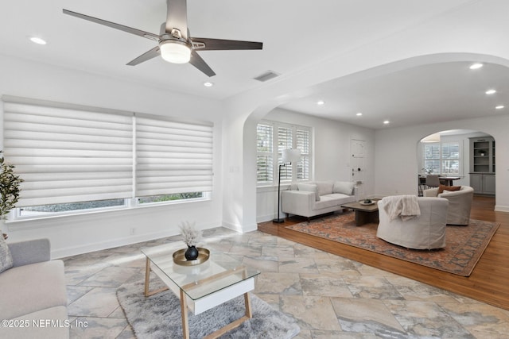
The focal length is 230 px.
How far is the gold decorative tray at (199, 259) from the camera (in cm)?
209.0
